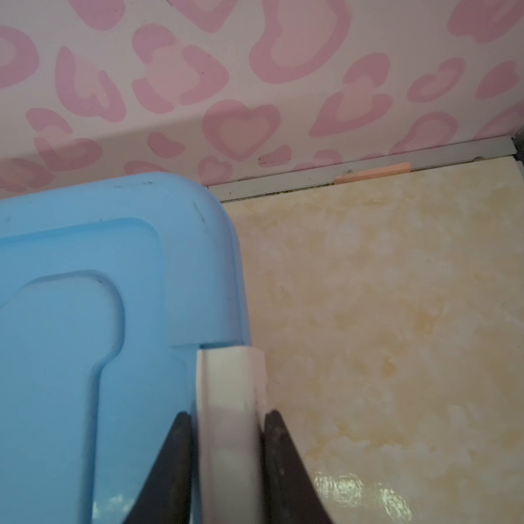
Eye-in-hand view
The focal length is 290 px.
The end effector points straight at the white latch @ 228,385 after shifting 0.002m to the right and 0.012m up.
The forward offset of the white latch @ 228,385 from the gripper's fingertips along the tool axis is 0.006m.
